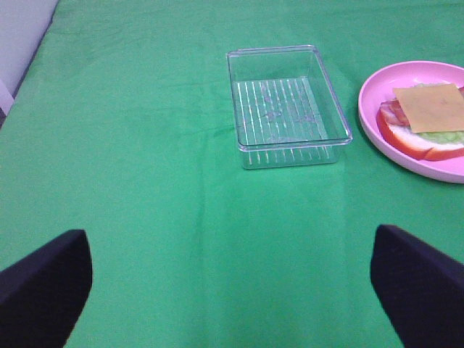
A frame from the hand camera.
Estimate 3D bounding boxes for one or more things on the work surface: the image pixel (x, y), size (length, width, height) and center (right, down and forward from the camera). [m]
clear plastic container: [288, 111]; [0.191, 0.132, 0.048]; [0.067, -0.095, 0.482] m

